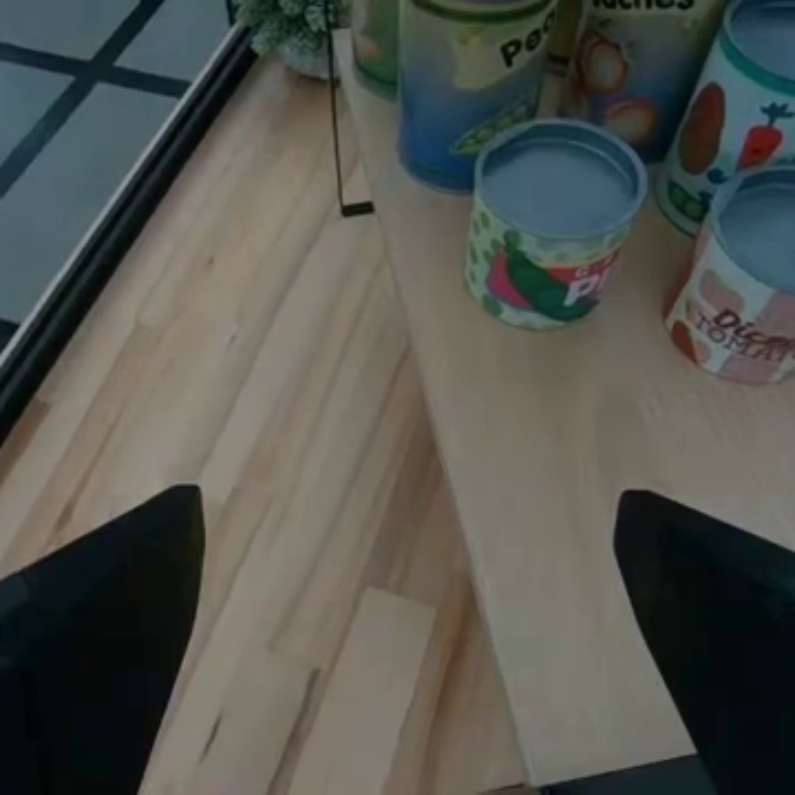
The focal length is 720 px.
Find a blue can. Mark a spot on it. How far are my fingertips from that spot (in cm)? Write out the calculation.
Where the fingertips would meet: at (427, 530), depth ≈ 11.0 cm
Blue can: at (471, 43), depth ≈ 27.1 cm
Forward = object depth - fingertip depth = 27.1 - 11.0 = 16.1 cm
Right of the fingertips ≈ 3.2 cm
Down from the fingertips ≈ -15.7 cm
Distance = √(forward² + right² + down²) = √(16.1² + 3.2² + (-15.7)²) = 22.7 cm
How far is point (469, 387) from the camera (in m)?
0.293
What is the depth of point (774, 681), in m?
0.074
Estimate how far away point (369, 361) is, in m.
0.478
